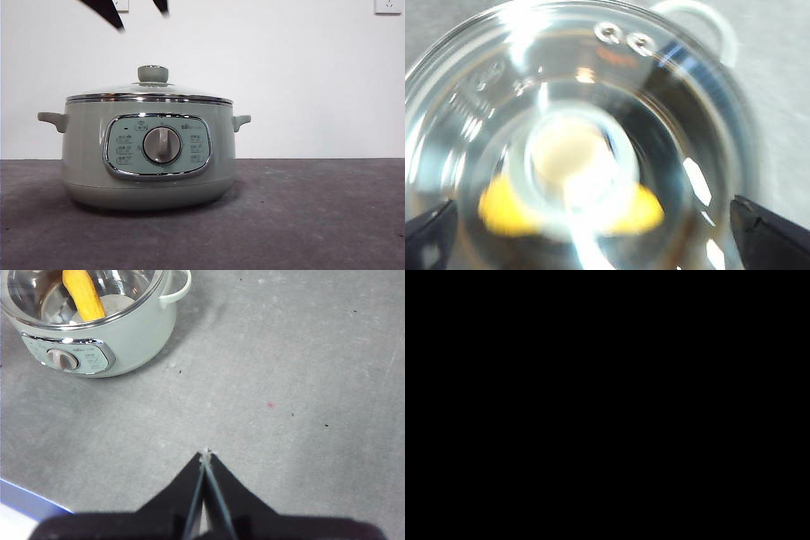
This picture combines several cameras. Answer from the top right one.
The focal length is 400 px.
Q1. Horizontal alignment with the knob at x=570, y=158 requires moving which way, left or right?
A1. left

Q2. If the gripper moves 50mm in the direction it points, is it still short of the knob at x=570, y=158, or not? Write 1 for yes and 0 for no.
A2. 1

